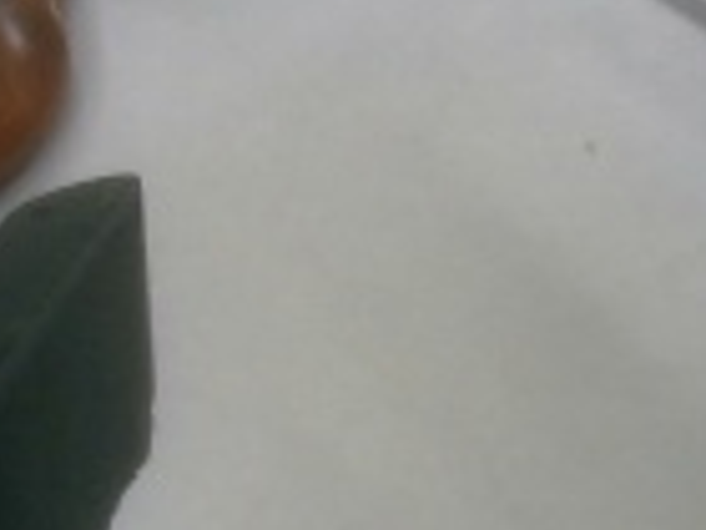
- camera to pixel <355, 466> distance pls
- 21.7 cm
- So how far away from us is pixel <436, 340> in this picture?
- 22.7 cm
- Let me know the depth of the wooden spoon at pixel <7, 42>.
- 26.5 cm
